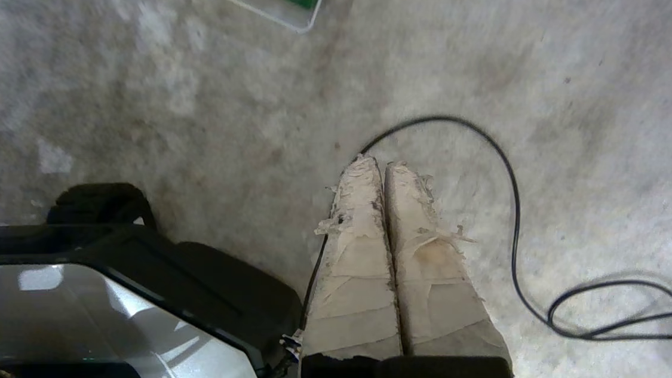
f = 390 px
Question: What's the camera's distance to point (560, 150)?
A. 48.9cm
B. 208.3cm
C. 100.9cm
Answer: A. 48.9cm

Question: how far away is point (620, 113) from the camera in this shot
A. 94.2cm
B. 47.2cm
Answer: B. 47.2cm

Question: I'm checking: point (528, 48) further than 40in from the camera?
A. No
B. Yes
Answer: A. No

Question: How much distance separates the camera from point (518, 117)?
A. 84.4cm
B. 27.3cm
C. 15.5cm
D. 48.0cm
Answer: D. 48.0cm

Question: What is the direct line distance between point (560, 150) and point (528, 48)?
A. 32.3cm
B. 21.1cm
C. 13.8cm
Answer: C. 13.8cm

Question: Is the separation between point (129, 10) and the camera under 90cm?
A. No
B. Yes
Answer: B. Yes

